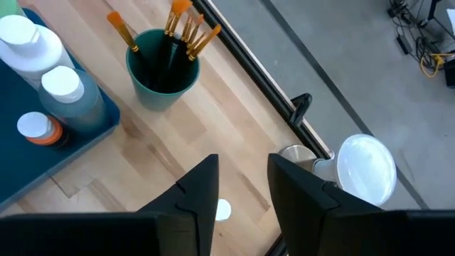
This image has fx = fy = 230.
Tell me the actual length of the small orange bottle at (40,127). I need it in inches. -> 2.5 inches
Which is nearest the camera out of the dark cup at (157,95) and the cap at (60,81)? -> the cap
